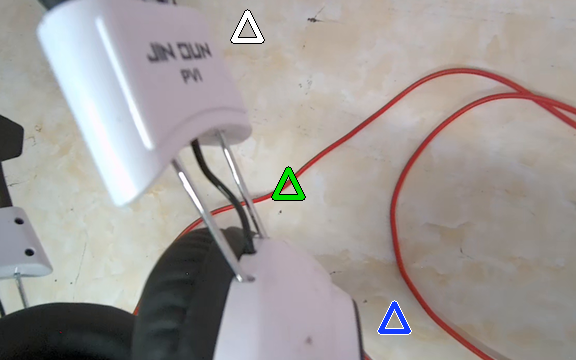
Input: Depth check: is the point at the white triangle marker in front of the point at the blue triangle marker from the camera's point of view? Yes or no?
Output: no
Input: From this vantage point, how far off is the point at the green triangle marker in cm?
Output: 26.7 centimeters
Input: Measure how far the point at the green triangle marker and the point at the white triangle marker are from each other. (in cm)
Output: 14.8 centimeters
